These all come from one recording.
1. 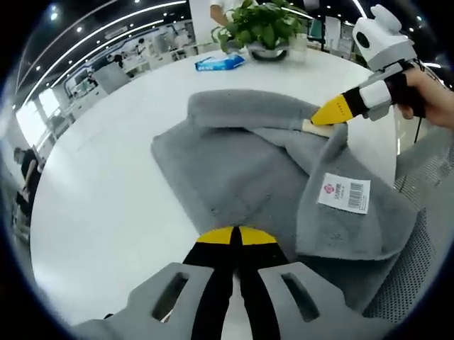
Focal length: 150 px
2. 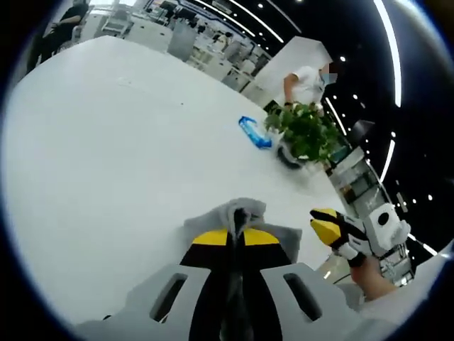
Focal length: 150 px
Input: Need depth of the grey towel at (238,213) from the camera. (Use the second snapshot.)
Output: The depth is 118 mm.
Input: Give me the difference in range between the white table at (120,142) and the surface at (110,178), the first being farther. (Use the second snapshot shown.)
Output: Around 47 mm, I think.
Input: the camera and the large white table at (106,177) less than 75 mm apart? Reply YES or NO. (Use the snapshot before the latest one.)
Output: NO.
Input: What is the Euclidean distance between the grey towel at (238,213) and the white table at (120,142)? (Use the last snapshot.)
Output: Best guess: 260 mm.
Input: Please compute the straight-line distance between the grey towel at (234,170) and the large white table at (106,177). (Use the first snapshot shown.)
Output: Looks like 212 mm.
